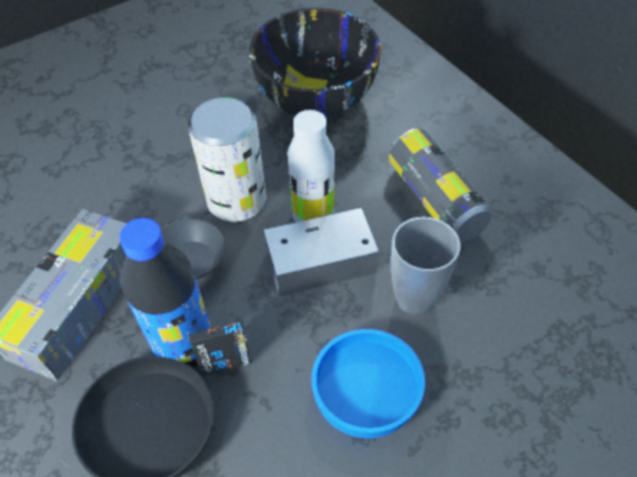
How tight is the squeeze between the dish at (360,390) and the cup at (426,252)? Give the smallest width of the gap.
35 millimeters
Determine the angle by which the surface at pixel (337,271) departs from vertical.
0 degrees
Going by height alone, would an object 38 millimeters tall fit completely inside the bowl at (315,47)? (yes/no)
Yes
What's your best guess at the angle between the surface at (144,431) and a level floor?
0 degrees
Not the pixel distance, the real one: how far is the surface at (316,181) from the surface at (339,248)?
71 millimeters
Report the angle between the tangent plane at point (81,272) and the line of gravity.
90 degrees
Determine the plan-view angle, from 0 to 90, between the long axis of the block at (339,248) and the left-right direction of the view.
15 degrees
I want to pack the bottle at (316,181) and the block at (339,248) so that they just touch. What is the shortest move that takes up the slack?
15 millimeters
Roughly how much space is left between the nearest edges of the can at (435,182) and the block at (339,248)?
70 millimeters
